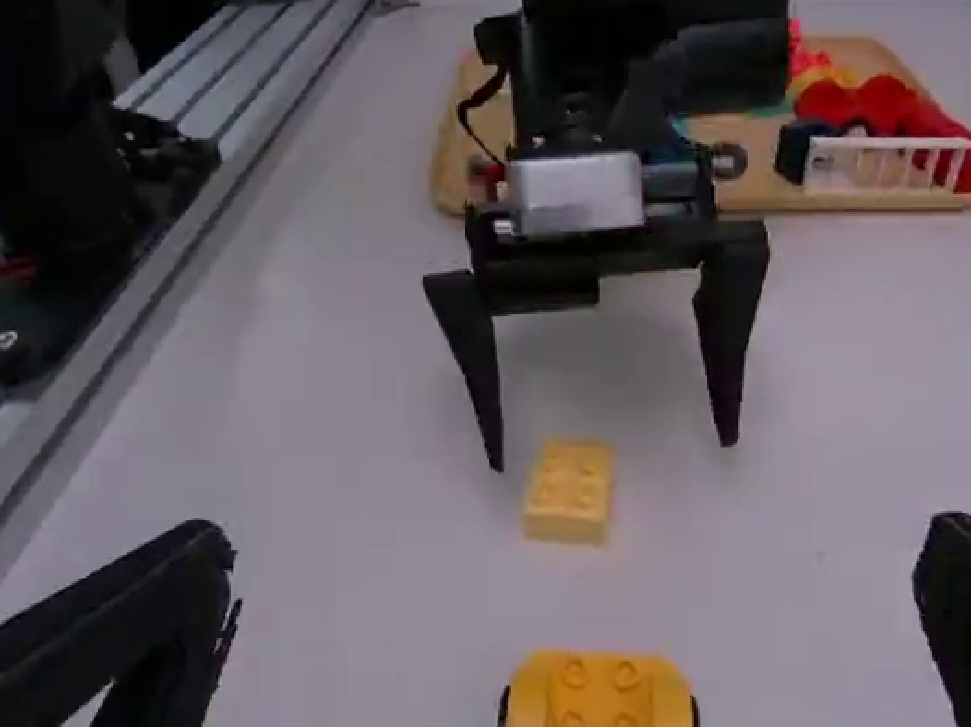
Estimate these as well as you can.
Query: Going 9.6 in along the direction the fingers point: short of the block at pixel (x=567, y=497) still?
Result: No.
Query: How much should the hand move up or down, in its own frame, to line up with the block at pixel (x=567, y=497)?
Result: Down 5.0 in.
